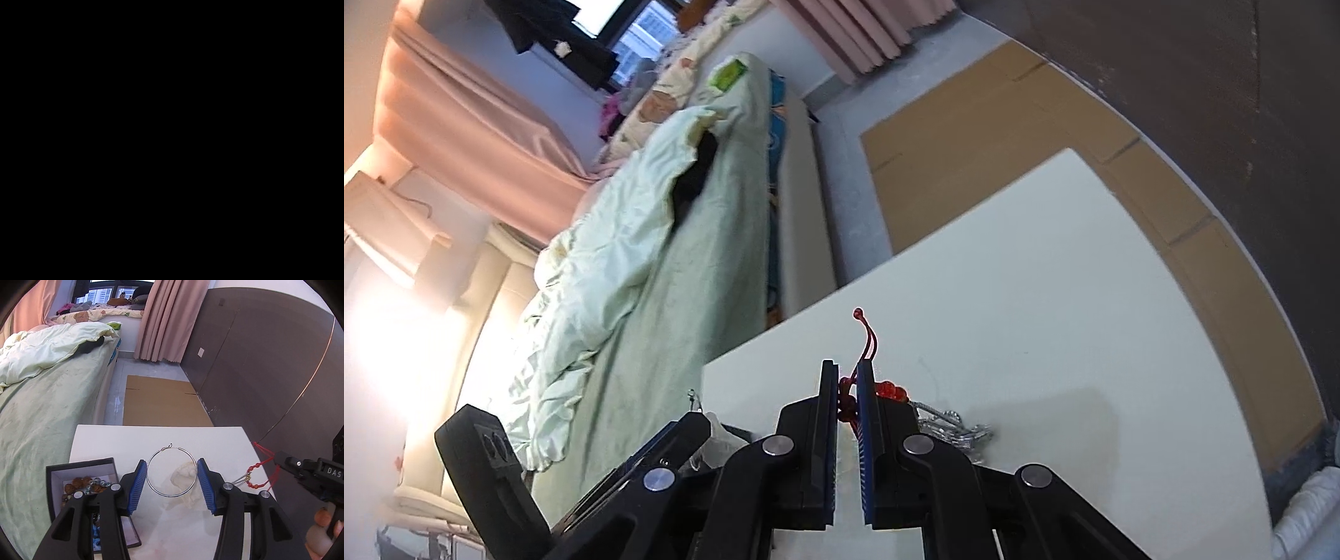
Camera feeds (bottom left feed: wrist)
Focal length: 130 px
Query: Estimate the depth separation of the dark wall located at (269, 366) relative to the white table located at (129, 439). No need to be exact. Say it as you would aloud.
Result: two hundred eighty-nine millimetres
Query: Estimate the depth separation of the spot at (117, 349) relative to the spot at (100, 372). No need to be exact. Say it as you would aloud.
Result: five hundred thirty-four millimetres
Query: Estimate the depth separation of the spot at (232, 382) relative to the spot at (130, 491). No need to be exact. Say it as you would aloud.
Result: seven hundred sixty-five millimetres
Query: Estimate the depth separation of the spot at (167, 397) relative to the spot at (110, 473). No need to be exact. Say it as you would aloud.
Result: nine hundred sixty-seven millimetres
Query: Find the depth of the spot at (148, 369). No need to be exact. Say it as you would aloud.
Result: one thousand three hundred ninety-five millimetres
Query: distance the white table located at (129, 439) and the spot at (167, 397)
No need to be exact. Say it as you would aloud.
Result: nine hundred thirty-two millimetres
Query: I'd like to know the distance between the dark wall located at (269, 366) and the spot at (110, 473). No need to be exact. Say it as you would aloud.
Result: eight hundred fifty millimetres
